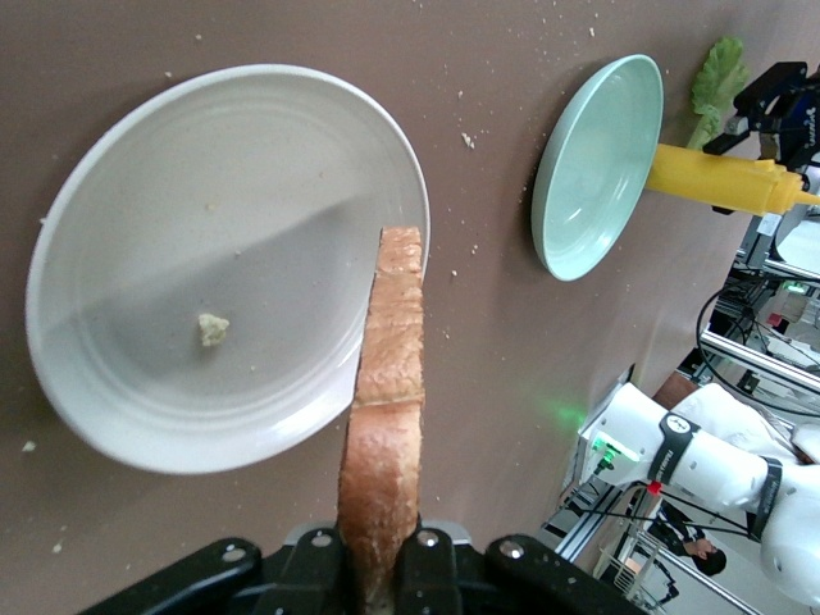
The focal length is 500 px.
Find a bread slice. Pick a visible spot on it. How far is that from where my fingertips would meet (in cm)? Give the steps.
Where the fingertips would meet: pixel (383, 500), depth ≈ 16.4 cm
Bread slice: pixel (382, 445), depth ≈ 11.7 cm
Forward = object depth − fingertip depth = 11.7 − 16.4 = -4.7 cm
Right of the fingertips ≈ 0.3 cm
Down from the fingertips ≈ -3.1 cm
Distance = √(forward² + right² + down²) = √((-4.7)² + 0.3² + (-3.1)²) = 5.6 cm
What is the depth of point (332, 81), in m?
0.223
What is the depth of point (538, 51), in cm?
34.8
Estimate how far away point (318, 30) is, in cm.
22.6
